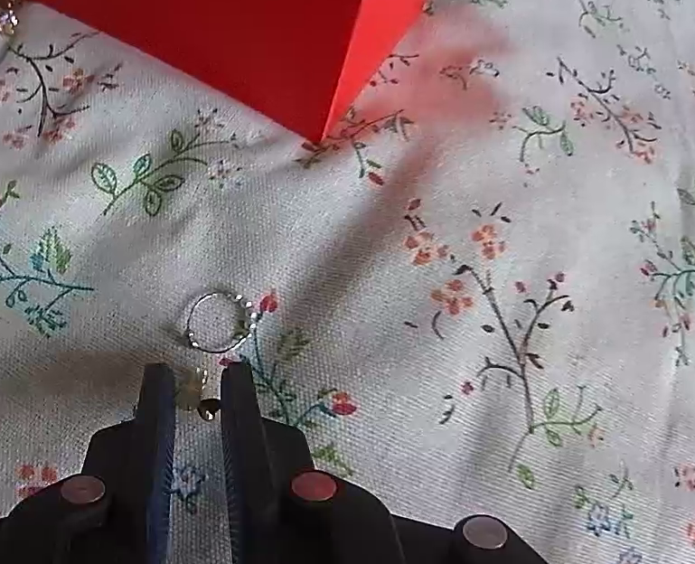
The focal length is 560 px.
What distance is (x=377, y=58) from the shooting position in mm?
175

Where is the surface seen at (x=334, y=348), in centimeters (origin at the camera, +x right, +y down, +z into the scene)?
(-0.3, 1.6, 13.6)

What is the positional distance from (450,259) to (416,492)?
0.202 ft

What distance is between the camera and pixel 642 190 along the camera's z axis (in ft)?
0.607

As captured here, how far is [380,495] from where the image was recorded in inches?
4.82

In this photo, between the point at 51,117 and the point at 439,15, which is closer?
the point at 51,117

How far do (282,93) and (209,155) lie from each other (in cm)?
2.8

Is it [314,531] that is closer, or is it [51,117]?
[314,531]

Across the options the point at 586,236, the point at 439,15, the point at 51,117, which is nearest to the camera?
the point at 51,117

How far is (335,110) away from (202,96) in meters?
0.042

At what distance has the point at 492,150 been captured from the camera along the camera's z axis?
0.170m

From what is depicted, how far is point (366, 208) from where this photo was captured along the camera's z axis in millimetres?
154

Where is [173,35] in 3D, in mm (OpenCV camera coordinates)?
(-51, -76, 152)

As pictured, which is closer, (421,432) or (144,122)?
(421,432)

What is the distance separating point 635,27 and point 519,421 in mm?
214

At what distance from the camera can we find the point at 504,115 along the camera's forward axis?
0.592 ft

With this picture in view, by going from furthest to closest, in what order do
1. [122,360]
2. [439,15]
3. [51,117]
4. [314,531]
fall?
[439,15], [51,117], [122,360], [314,531]

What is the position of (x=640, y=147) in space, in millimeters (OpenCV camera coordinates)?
(120, -49, 195)

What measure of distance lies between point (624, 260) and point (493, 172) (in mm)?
54

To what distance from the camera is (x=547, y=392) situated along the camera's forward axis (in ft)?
0.471

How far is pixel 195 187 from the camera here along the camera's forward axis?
148 mm

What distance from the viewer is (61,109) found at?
0.148 metres

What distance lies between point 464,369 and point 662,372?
0.074 m
